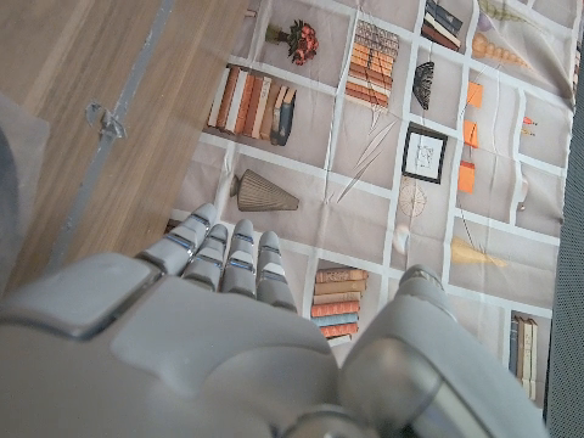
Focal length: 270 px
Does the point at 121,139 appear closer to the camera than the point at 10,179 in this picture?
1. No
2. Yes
1

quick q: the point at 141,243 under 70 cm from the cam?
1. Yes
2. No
1

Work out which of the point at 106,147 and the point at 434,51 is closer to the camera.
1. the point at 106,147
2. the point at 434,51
1

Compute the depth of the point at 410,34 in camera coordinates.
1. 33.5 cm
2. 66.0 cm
2

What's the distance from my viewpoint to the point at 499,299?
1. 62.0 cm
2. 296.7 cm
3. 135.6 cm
1

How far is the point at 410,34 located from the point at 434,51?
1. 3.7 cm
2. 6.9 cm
2

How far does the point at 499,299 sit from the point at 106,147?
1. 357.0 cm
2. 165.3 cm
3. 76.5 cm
3

